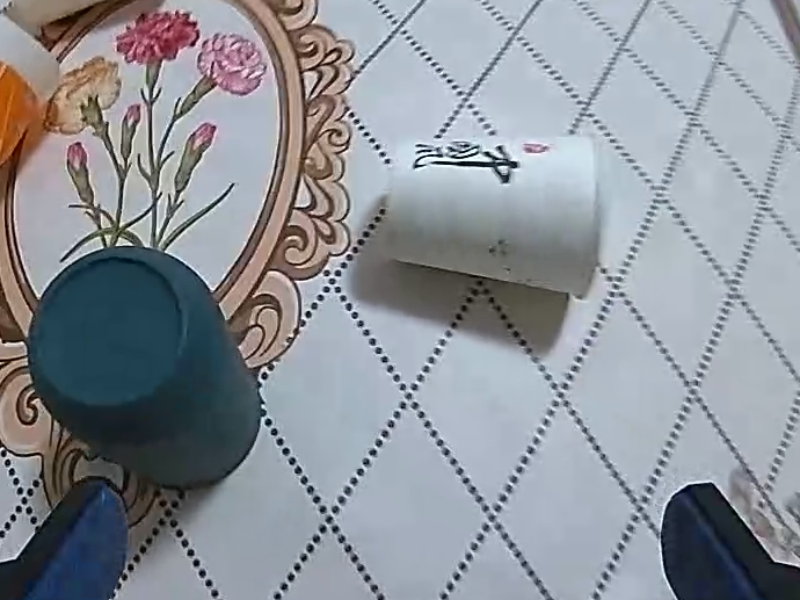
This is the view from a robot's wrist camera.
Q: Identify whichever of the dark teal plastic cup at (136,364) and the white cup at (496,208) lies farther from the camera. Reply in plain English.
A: Probably the white cup.
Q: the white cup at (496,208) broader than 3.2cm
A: Yes
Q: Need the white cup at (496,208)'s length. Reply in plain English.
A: 8.6cm or so.
